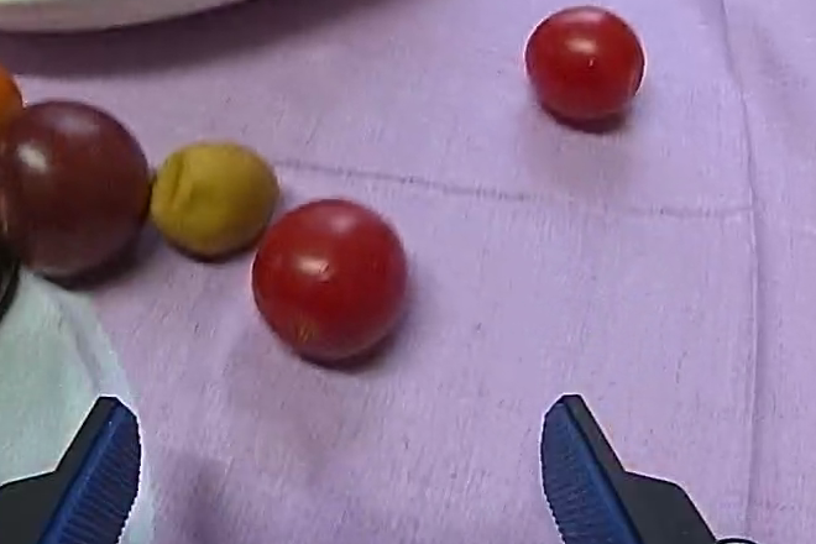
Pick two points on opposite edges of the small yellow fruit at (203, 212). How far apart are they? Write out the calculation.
True size ≈ 2.7 cm
Endpoints: (181, 253), (242, 146)
Apparent size = √((242 - 181)² + (253 - 146)²) = 123 px
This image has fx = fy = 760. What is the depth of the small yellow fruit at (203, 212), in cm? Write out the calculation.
Depth = focal length × true size / apparent size = 760 × 2.7 / 123 = 16.7 cm
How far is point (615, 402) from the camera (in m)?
0.14
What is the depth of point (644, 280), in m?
0.16
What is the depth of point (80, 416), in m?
0.15
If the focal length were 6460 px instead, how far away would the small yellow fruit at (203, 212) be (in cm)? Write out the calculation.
Depth = focal length × true size / apparent size = 6460 × 2.7 / 123 = 141.8 cm
